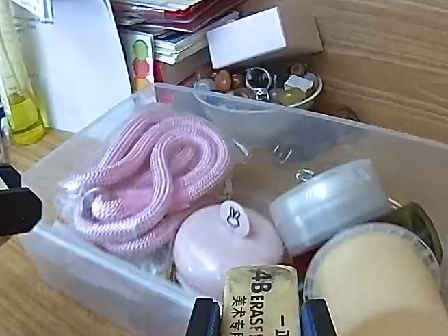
Is the frosted round container at column 327, row 203 too wide for a 0.01 m grip?
yep

For a robot that picked up the yellowed eraser, which way would it carry it to reach the pale yellow lidded cup, left or right in the frame?
right

What is the depth of the round pink case at column 225, row 244 relative to the yellowed eraser, as seen from the camera: farther or closer?
farther

Picture-wise, does getting the frosted round container at column 327, row 203 to the yellowed eraser require moving it down or up?
down

Work out the camera-relative left/right, up/down and forward/back move that takes the frosted round container at column 327, row 203 to the spot where the pale yellow lidded cup at column 382, row 294 is.
right: 0.013 m, down: 0.035 m, back: 0.052 m

In this wrist-camera shot, is the pale yellow lidded cup to the right or the left of the round pink case at column 225, row 244?
right

Does the round pink case at column 225, row 244 need to move down or up in the image so that it reaches the yellowed eraser?
down

